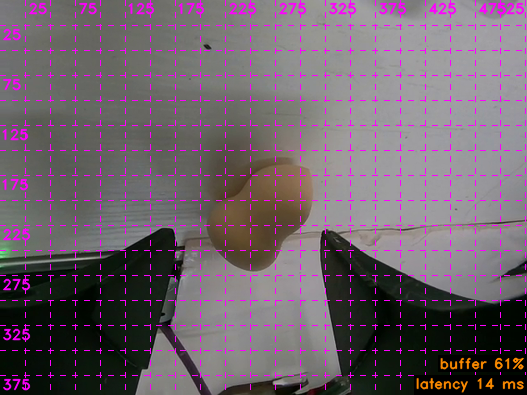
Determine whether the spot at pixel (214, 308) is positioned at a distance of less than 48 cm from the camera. Yes
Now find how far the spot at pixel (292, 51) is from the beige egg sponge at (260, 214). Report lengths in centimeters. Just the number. 6.9
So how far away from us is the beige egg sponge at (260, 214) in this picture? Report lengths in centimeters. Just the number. 14.7
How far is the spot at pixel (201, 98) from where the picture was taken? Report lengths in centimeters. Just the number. 12.4
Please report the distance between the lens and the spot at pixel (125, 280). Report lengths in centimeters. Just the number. 9.7
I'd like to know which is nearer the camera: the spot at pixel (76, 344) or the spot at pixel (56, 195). spot at pixel (76, 344)
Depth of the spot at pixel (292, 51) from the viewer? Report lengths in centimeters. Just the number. 11.9
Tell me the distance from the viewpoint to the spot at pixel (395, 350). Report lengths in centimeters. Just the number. 6.7
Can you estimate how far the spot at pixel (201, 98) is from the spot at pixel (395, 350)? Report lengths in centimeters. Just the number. 10.4
